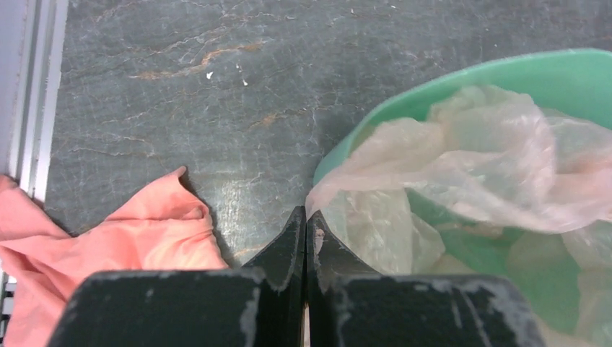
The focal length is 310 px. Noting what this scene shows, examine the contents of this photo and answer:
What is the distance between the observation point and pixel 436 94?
0.615 feet

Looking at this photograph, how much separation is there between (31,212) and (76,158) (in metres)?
0.084

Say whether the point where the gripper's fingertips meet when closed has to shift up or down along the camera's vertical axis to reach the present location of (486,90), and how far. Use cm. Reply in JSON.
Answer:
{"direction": "up", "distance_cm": 7.0}

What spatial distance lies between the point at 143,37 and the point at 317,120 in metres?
0.250

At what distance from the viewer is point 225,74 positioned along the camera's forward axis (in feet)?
1.347

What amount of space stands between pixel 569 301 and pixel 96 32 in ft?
1.821

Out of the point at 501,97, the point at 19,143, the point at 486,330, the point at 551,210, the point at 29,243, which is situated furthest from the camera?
the point at 19,143

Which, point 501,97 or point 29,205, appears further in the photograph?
point 29,205

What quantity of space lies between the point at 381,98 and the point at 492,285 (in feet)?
1.387

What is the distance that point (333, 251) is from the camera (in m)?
0.091

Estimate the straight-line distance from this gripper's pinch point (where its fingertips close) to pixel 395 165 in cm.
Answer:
6.5

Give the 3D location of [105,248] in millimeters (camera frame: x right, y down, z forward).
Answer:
(-241, 86, 361)

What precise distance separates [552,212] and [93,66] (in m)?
0.491

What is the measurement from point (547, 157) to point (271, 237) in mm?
324

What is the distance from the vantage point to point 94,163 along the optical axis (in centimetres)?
39.3

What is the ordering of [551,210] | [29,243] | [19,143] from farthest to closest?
1. [19,143]
2. [29,243]
3. [551,210]

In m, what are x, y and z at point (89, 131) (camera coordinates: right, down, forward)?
(-0.281, -0.054, 0.393)

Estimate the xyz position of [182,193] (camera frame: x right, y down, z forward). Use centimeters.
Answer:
(-15.8, 2.3, 38.4)

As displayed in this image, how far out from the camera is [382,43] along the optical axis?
432 millimetres

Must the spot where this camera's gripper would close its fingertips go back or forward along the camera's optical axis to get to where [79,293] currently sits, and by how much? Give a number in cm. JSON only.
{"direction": "back", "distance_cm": 11.6}

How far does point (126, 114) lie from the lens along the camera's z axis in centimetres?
39.8

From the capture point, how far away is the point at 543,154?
0.158 meters

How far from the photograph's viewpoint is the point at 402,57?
43.5cm

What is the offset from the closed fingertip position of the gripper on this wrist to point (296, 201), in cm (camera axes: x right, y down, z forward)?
(-1.7, 1.7, 27.0)

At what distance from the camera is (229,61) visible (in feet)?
1.349

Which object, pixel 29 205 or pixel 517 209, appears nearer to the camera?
pixel 517 209

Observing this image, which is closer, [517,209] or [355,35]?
[517,209]
